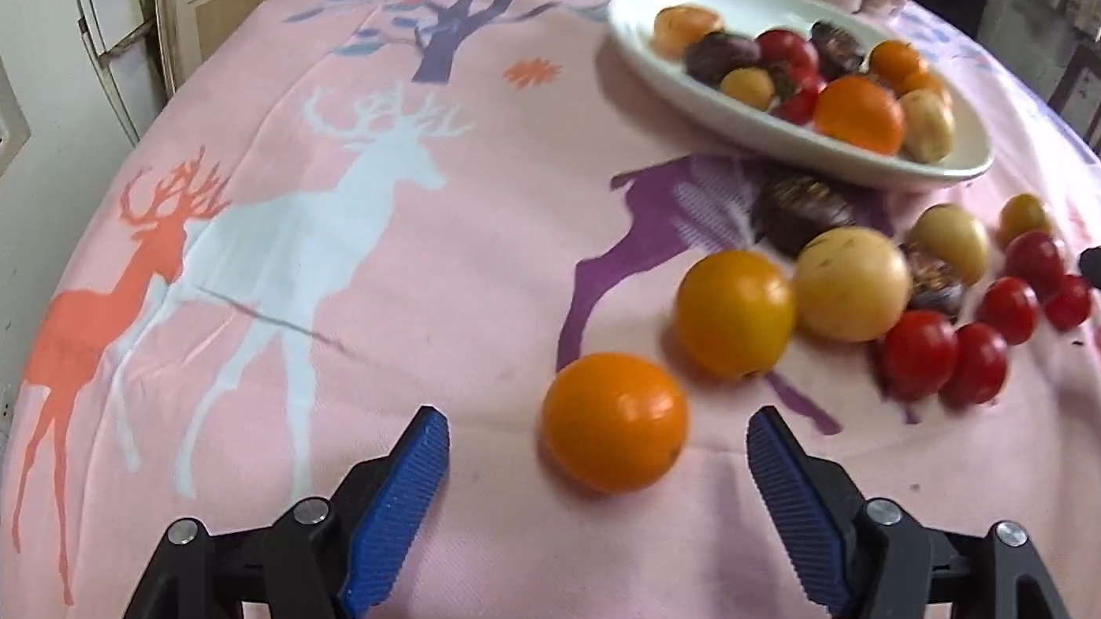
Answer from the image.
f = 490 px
The estimated width of the orange at <612, 422> is 3.7 centimetres.
